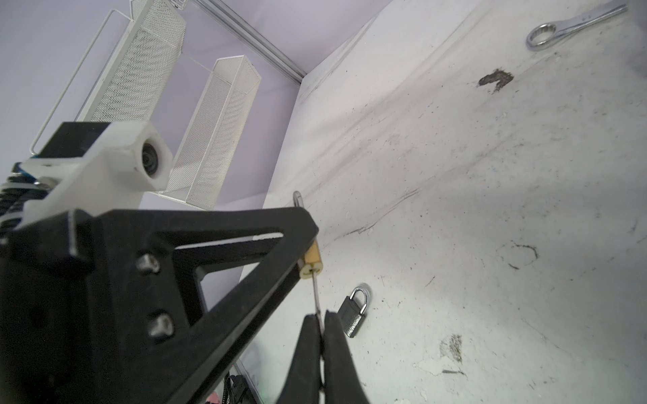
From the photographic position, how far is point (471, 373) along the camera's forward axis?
17.3 centimetres

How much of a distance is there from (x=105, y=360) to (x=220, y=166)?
457mm

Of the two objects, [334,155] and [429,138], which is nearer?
[429,138]

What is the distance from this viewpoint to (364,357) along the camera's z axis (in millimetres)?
246

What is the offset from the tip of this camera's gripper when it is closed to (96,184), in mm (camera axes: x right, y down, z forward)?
(-107, -56, 16)

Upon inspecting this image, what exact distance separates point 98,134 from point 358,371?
29.0 cm

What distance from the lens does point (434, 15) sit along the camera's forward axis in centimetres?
34.1

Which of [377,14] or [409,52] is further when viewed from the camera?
[377,14]

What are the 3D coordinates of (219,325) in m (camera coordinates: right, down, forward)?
(-0.032, 0.039, 0.073)

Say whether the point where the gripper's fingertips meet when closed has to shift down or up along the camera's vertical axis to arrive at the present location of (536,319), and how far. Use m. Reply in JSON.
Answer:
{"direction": "down", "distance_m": 0.030}

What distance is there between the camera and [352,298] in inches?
11.03

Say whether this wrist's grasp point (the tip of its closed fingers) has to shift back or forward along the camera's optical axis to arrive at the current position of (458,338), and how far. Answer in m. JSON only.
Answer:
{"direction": "forward", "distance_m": 0.093}

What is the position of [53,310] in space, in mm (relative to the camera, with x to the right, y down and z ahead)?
(-72, 29, 62)

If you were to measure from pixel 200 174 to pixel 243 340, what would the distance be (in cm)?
40.8

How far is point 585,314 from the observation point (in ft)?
0.464

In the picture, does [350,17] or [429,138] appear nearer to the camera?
[429,138]

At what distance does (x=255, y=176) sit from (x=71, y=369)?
24.52 inches

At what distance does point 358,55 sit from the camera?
485 mm

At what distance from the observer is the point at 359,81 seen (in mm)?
449

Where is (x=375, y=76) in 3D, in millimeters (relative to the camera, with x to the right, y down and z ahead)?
(101, -201, 411)

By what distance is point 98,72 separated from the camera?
465 millimetres

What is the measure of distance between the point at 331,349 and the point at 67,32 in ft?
2.326

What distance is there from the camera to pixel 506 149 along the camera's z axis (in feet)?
0.677

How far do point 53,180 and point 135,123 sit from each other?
0.043 m

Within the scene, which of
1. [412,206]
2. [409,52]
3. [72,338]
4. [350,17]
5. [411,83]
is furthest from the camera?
[350,17]

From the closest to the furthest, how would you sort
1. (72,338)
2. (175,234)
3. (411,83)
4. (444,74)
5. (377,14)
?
(72,338), (175,234), (444,74), (411,83), (377,14)

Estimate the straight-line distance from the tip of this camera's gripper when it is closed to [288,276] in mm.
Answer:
23
